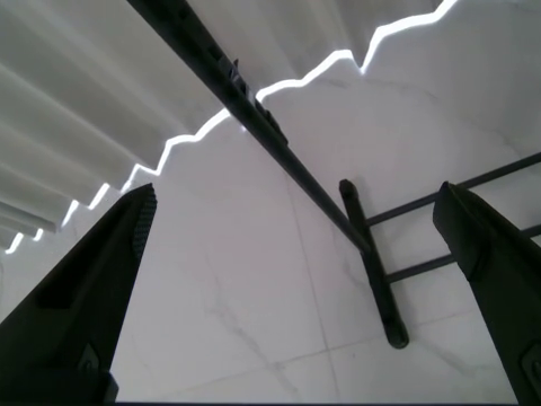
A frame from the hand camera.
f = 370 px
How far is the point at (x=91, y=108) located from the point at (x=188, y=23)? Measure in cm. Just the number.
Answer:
96.8
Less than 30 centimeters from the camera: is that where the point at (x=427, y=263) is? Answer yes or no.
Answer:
no
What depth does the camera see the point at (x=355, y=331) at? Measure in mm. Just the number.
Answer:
782
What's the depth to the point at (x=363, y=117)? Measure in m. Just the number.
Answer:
1.008
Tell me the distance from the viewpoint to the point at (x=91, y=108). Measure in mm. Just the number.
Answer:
1097
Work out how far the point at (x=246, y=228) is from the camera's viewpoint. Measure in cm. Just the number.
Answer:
103.0
